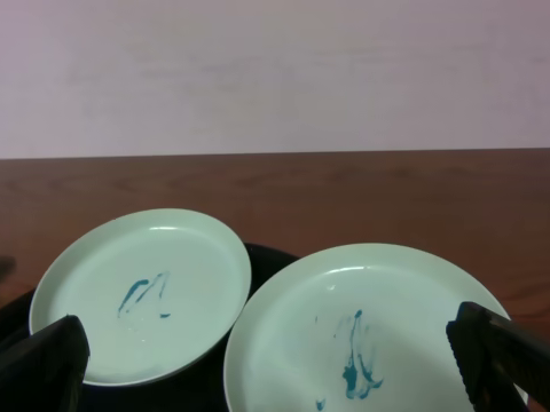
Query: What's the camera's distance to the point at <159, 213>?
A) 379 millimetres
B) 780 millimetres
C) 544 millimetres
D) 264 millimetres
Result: A
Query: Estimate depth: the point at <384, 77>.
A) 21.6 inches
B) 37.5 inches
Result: A
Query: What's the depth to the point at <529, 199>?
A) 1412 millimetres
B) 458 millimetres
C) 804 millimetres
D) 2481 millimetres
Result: B
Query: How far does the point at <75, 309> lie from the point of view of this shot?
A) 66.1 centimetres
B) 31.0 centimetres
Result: B
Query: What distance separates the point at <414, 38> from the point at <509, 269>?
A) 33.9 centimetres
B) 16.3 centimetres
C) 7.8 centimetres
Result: A
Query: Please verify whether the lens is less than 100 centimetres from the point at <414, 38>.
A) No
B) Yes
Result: B
